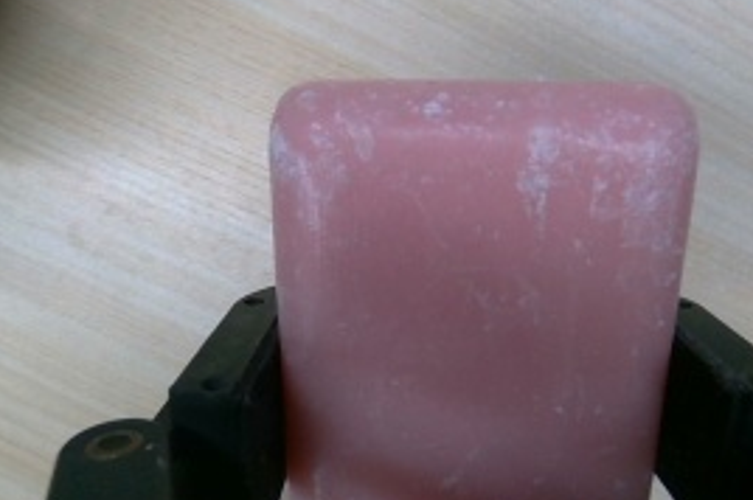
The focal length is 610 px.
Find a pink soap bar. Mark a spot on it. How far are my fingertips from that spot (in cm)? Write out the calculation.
Where the fingertips would meet: pixel (457, 327), depth ≈ 11.2 cm
Pink soap bar: pixel (481, 200), depth ≈ 6.9 cm
Ahead = object depth - fingertip depth = 6.9 - 11.2 = -4.3 cm
Right of the fingertips ≈ -0.1 cm
Down from the fingertips ≈ -1.7 cm
Total distance = √(ahead² + right² + down²) = √((-4.3)² + (-0.1)² + (-1.7)²) = 4.6 cm
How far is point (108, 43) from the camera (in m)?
0.15
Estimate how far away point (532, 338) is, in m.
0.07
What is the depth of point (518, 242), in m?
0.07
